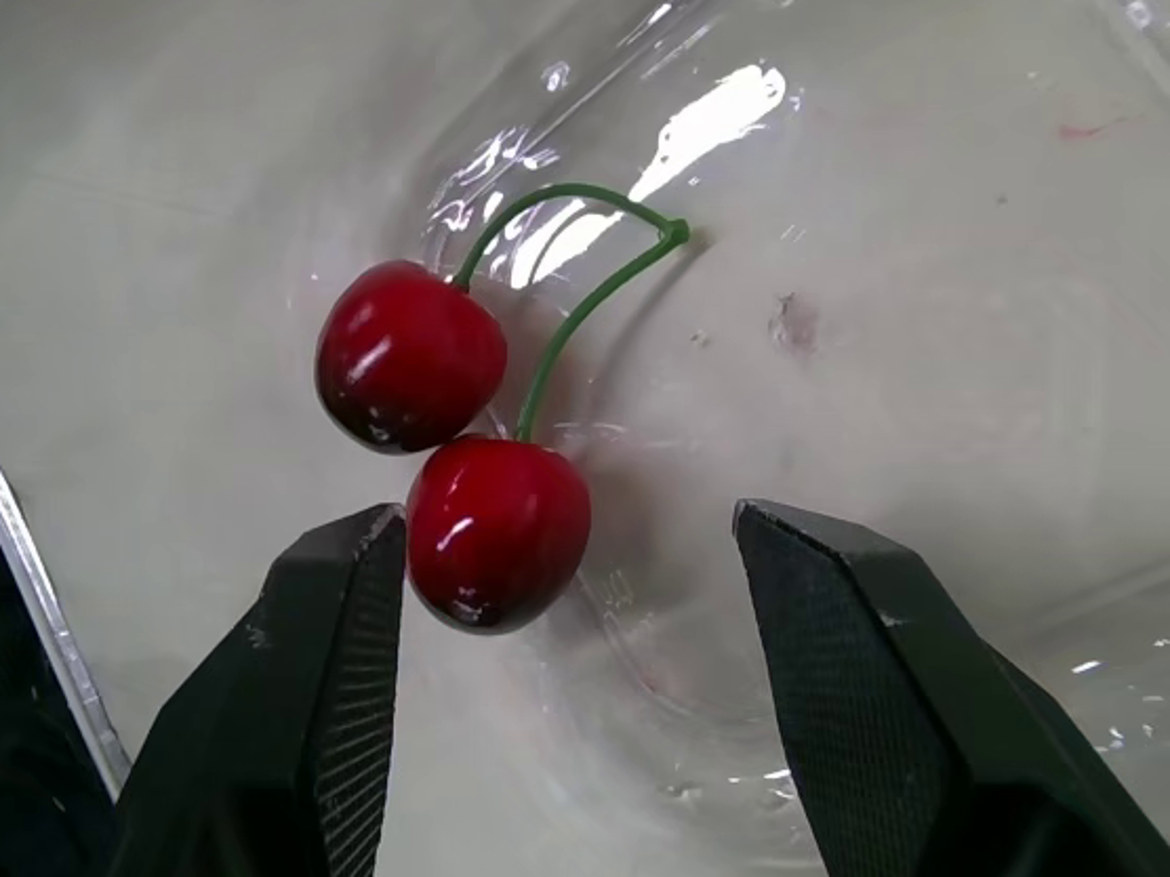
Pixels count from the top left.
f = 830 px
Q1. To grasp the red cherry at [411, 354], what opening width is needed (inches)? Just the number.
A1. 1.0

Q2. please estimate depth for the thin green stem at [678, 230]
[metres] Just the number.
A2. 0.122

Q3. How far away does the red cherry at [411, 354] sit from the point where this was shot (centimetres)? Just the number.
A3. 11.6

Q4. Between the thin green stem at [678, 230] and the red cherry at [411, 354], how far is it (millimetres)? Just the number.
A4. 44

